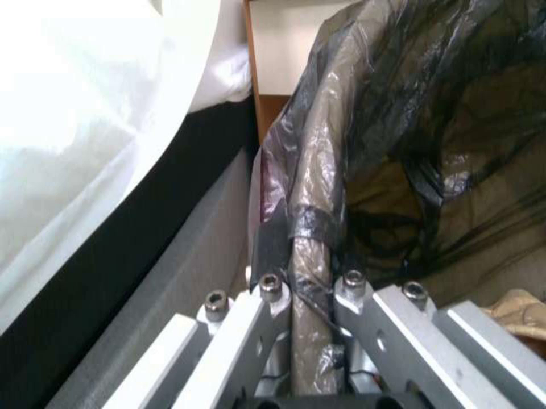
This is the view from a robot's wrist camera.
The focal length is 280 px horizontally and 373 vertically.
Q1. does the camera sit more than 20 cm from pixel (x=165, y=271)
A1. yes

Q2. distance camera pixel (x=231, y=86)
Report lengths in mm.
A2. 536 mm

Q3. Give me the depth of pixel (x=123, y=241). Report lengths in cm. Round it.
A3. 38 cm

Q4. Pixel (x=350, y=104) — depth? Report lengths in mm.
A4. 118 mm

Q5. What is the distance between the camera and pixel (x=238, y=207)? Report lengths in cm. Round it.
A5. 65 cm

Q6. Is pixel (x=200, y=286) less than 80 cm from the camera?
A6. yes

